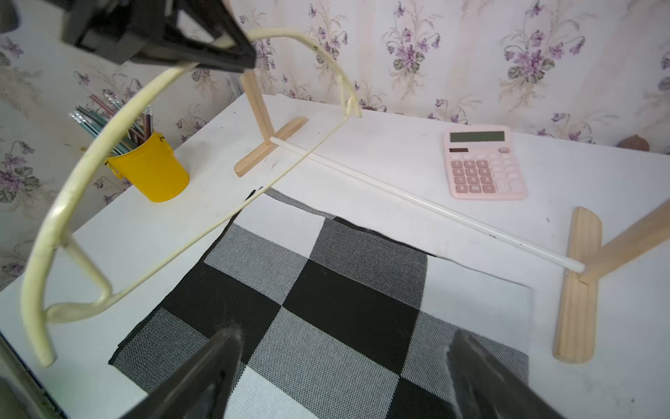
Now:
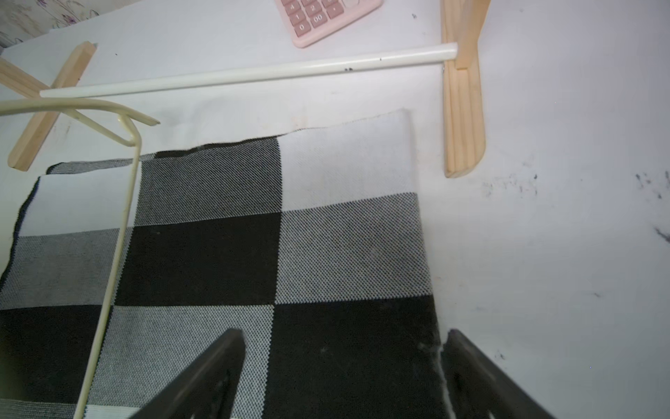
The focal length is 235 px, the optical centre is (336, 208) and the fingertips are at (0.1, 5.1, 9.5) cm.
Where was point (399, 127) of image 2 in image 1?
[524, 298]
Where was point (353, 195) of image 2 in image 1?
[477, 329]
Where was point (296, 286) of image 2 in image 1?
[419, 372]
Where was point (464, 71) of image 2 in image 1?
[585, 286]
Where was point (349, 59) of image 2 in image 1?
[495, 230]
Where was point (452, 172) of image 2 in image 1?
[561, 356]
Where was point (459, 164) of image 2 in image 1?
[568, 354]
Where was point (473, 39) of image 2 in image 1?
[600, 272]
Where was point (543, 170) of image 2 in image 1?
[639, 398]
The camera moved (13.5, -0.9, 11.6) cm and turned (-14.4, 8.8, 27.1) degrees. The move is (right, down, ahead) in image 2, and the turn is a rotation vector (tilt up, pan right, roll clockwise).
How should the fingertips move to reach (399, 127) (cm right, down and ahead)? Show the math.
Match in image 1: (524, 298)
Lens distortion: small
Without the rotation = (524, 298) rotated by (14.4, -8.8, -27.1) degrees = (474, 157)
Parallax in x = 474 - 399 = 75 px
Pixels from centre = 474 - 336 = 138 px
Depth = (focal length × move right - pixels from centre × move ahead) / parallax = (235 × 13.5 - 138 × 11.6) / 75 = (3172.5 - 1600.8) / 75 = 1571.7 / 75 = 21.0 cm
Right of the camera ≈ 5.5 cm
Down from the camera ≈ -6.7 cm
From the fingertips = (right, down, depth) - fingertips = (5.5, -6.7, 21.0) - (0.1, 5.1, 9.5) = (5.4, -11.8, 11.5) cm
Would the fingertips close on that exact spot? no
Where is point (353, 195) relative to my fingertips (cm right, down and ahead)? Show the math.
Match in image 1: (477, 329)
Lens distortion: small
Without the rotation = (477, 329) rotated by (14.4, -8.8, -27.1) degrees = (447, 200)
Parallax in x = 447 - 353 = 94 px
Pixels from centre = 447 - 336 = 111 px
Depth = (focal length × move right - pixels from centre × move ahead) / parallax = (235 × 13.5 - 111 × 11.6) / 94 = (3172.5 - 1287.6) / 94 = 1884.9 / 94 = 20.1 cm
Right of the camera = (x - centre x) × depth / focal length = (353 - 336) × 20.1 / 235 = 1.5 cm
Down from the camera = (y - centre y) × depth / focal length = (195 - 208) × 20.1 / 235 = -1.1 cm
From the fingertips = (right, down, depth) - fingertips = (1.5, -1.1, 20.1) - (0.1, 5.1, 9.5) = (1.4, -6.2, 10.6) cm
Would the fingertips close on that exact spot? no
